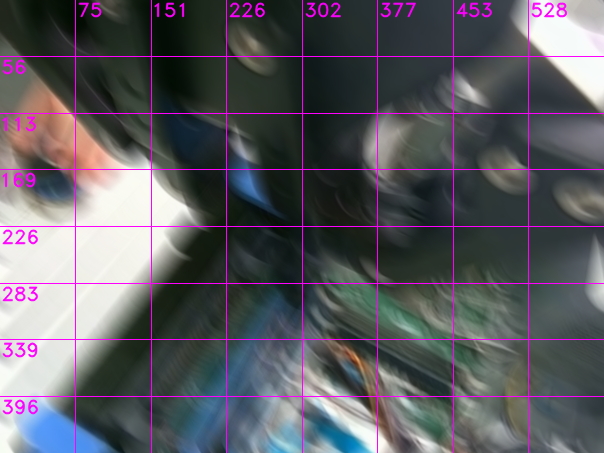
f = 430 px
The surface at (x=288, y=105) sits 69mm from the camera.
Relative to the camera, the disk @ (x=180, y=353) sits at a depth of 106mm.
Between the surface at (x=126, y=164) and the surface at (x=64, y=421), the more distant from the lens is the surface at (x=126, y=164).
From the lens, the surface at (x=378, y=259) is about 105mm away.
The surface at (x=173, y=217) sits 486mm from the camera.
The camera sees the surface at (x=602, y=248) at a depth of 331mm.
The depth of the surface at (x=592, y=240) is 71mm.
